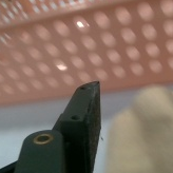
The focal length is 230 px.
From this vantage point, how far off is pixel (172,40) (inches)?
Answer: The depth is 6.1 inches.
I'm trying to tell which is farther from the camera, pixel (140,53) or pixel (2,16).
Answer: Pixel (2,16) lies farther out.
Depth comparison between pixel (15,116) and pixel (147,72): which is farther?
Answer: Pixel (15,116) is more distant.
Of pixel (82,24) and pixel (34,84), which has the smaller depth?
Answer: Looks like pixel (82,24).
